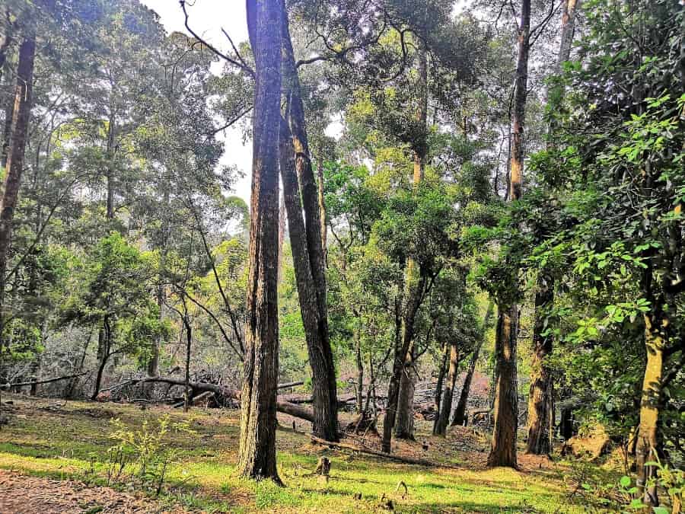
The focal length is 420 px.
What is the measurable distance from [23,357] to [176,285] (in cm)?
462

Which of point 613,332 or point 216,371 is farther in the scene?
point 216,371

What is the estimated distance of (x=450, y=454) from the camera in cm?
1168

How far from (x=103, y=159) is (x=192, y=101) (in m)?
7.38

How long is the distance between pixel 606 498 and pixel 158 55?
1618 cm

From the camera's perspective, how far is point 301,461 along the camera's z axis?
7145 mm

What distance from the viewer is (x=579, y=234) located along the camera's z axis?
11.9 feet

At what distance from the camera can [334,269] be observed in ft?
44.3

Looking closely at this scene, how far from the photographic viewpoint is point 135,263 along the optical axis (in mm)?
14164

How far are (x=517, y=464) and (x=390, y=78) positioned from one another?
360 inches

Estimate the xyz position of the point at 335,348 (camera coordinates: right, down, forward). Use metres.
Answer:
(-0.22, 2.72, 12.45)

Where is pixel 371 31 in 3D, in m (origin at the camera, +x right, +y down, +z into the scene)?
(0.64, -5.07, 9.41)

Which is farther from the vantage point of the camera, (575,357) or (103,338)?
(103,338)

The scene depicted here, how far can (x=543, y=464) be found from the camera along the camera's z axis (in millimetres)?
9961

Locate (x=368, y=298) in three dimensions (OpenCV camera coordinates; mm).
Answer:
(611, 957, 9727)

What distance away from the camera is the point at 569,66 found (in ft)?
14.7

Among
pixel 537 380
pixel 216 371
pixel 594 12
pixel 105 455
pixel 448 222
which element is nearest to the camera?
pixel 594 12

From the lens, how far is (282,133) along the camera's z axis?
8.98 m

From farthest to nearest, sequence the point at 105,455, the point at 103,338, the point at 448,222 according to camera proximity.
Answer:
the point at 103,338
the point at 448,222
the point at 105,455

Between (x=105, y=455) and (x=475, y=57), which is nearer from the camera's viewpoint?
(x=105, y=455)

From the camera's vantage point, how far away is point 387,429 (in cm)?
941

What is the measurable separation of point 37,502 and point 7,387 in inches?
568

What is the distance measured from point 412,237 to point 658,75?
5438 millimetres
